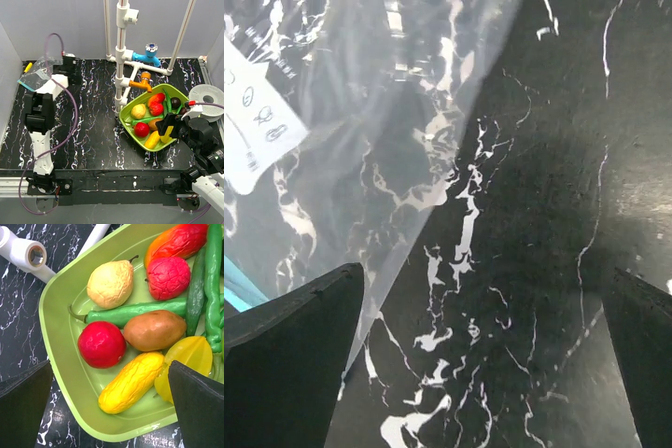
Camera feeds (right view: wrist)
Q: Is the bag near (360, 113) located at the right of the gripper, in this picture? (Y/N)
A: N
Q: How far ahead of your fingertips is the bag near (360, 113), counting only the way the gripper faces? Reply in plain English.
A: Along the tool axis, the bag near (360, 113) sits beyond the tool tip by 4.1 in.
